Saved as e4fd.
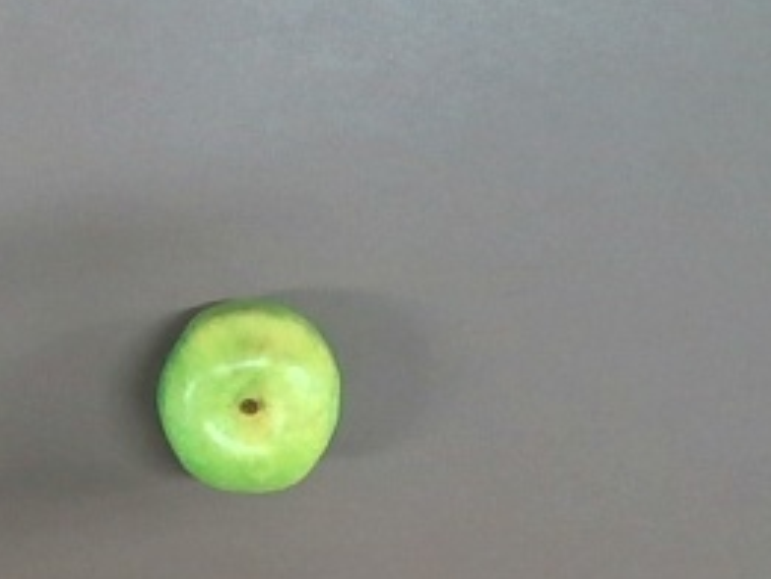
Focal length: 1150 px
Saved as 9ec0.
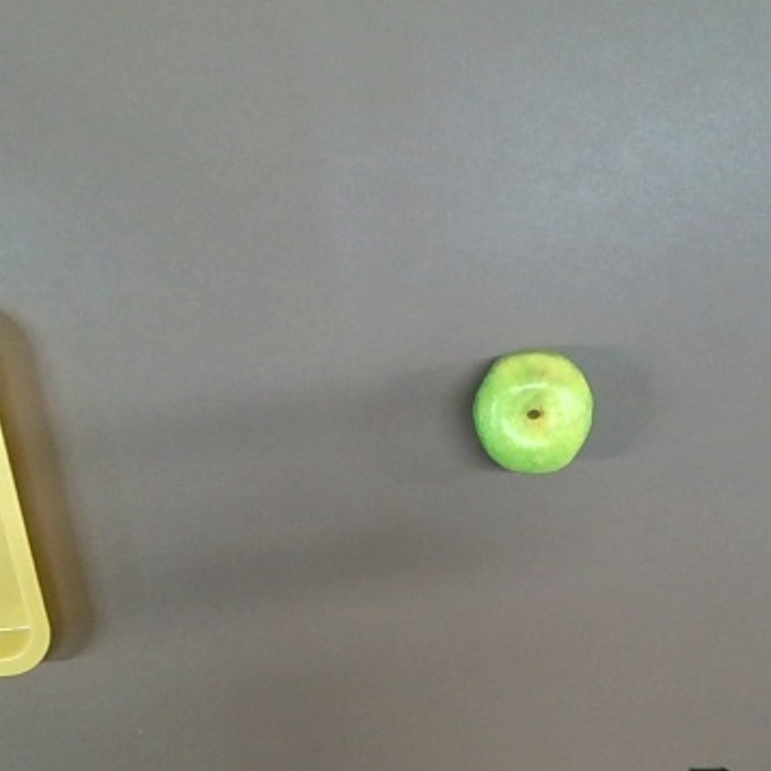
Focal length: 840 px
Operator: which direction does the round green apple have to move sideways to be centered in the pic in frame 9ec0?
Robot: Left
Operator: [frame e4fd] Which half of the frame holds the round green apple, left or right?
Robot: Left
